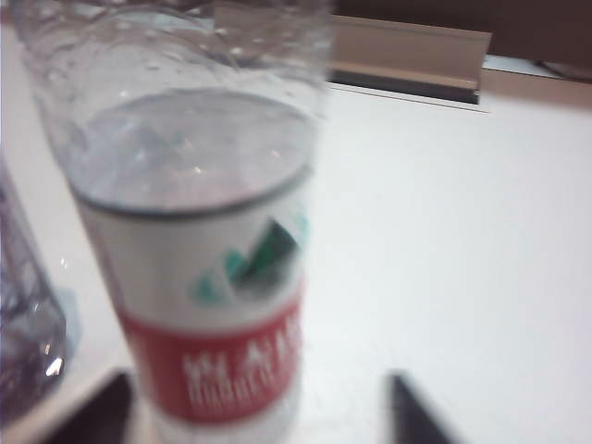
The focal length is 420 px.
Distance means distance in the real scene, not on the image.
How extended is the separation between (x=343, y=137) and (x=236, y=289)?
12.17 inches

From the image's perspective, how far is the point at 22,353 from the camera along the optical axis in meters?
0.190

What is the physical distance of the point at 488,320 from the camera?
0.724ft

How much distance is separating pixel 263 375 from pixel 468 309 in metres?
0.140

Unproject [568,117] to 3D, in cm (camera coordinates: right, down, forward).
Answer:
(27.7, -10.6, 43.7)

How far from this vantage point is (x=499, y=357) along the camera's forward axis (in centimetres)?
20.2

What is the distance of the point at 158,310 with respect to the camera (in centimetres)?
10.3

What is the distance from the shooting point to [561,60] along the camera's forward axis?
0.512 m

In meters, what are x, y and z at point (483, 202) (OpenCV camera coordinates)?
(0.133, -0.014, 0.310)

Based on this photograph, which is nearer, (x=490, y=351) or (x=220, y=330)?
(x=220, y=330)

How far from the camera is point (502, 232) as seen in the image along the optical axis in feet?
0.920

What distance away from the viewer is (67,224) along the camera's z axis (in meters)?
0.279

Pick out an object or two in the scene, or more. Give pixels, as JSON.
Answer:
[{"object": "mineral water bottle", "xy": [204, 278]}]

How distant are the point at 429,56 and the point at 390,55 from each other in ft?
0.155

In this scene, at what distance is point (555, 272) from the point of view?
0.251 metres

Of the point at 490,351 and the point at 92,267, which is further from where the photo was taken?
the point at 92,267

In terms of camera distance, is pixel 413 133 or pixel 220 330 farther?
pixel 413 133

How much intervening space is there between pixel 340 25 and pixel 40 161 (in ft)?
1.243
